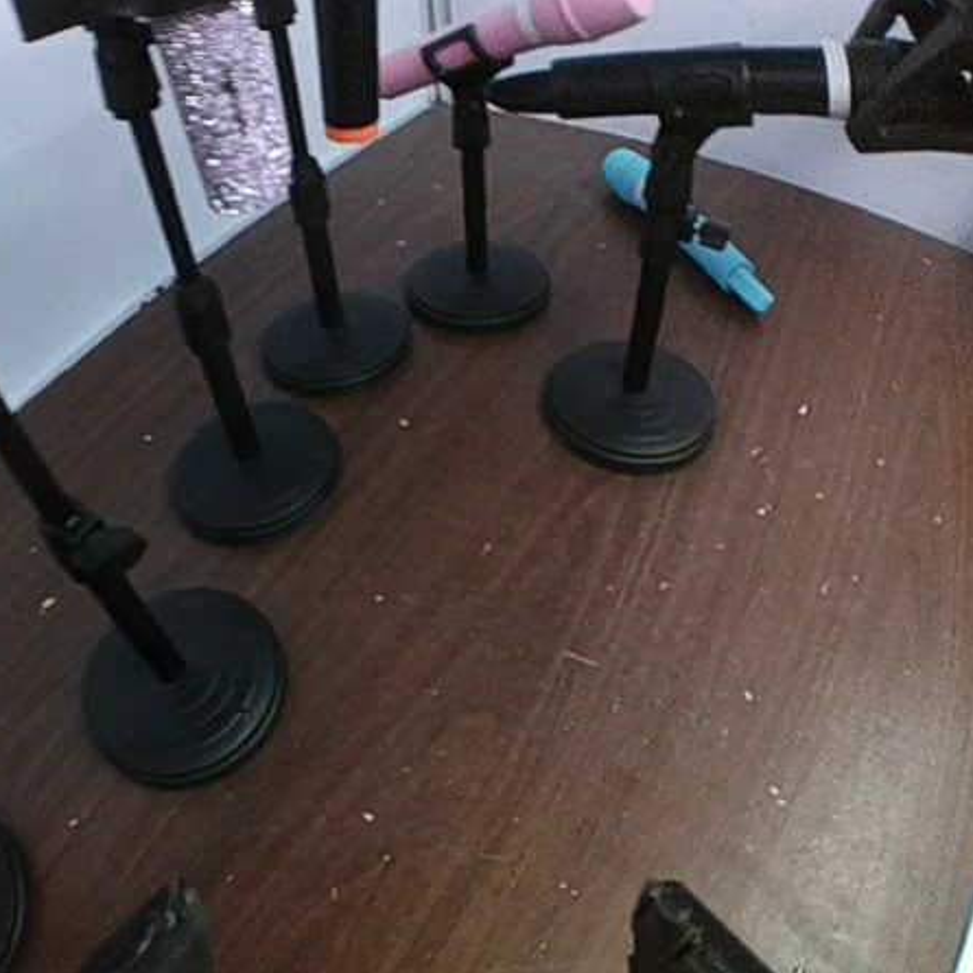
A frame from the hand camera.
> If this photo were placed immediately to the left of another photo, would the black stand at x=256, y=471 be closer to the join than to this photo's outer edge?
A: no B: yes
A
> Is the statement 'the microphone at x=534, y=22 is to the left of the gripper, as the camera sees it' true or false?
A: false B: true
A
